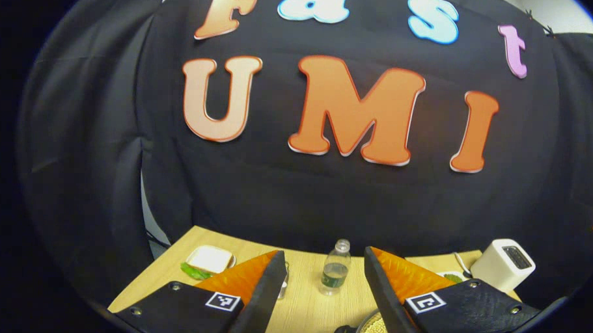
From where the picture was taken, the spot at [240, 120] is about 629 millimeters away.
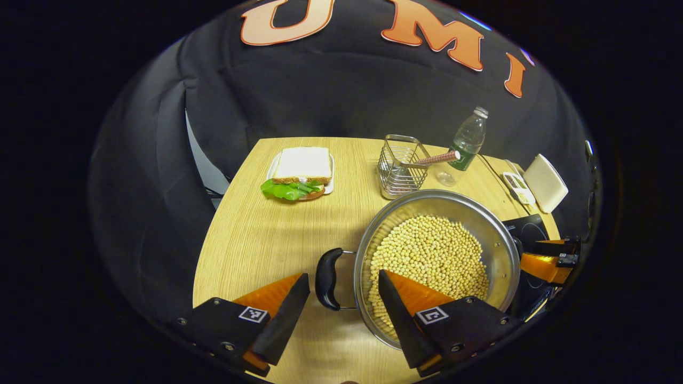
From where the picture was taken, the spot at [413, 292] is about 93 millimeters away.
